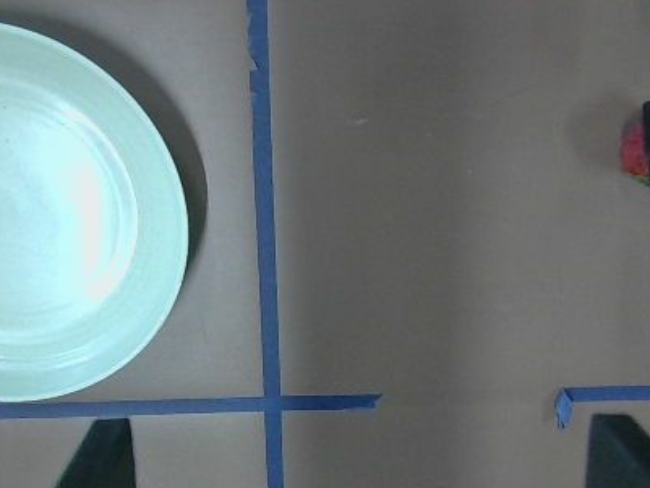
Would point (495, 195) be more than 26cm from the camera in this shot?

yes

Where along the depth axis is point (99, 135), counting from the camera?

The camera depth at point (99, 135) is 37.7cm.

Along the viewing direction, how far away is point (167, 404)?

Point (167, 404) lies at roughly 43.8cm from the camera.

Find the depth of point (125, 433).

The camera is separated from point (125, 433) by 13.8cm.

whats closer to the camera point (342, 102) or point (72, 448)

Between point (342, 102) and point (72, 448), the one closer to the camera is point (342, 102).

